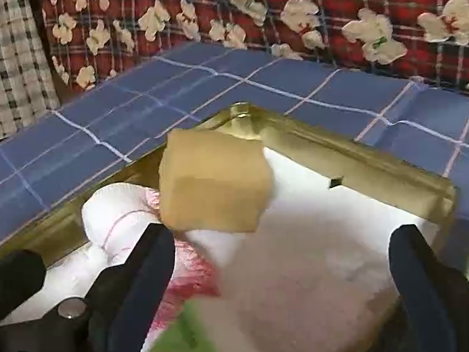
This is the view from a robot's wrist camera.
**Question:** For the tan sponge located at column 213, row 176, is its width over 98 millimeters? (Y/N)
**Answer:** N.

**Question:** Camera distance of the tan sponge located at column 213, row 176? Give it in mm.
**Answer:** Roughly 222 millimeters from the viewpoint.

